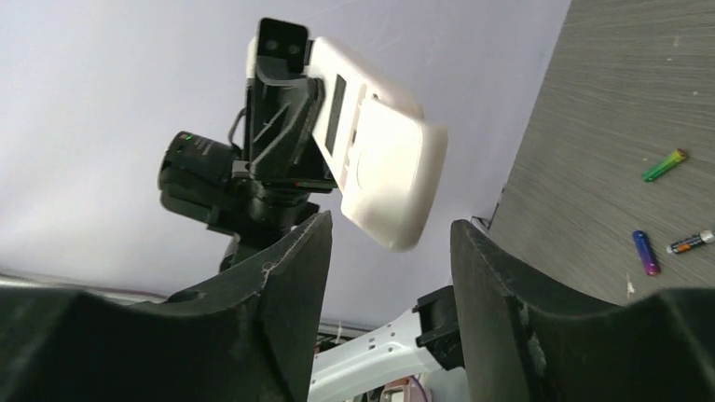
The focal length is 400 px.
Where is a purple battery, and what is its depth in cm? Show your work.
Location: (640, 238)
Opposite edges: (637, 231), (655, 275)
Size in the image = √((655 - 637)² + (275 - 231)²) = 48 px
Real size ≈ 4.3 cm
Distance = focal length × real size / size in the image = 400 × 4.3 / 48 = 35.8 cm
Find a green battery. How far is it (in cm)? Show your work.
Location: (679, 155)
Opposite edges: (644, 179), (685, 151)
Size in the image = √((685 - 644)² + (179 - 151)²) = 50 px
Real size ≈ 4.3 cm
Distance = focal length × real size / size in the image = 400 × 4.3 / 50 = 34.4 cm
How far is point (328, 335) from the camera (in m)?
0.810
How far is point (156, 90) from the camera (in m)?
0.645
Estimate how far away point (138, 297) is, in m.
0.746
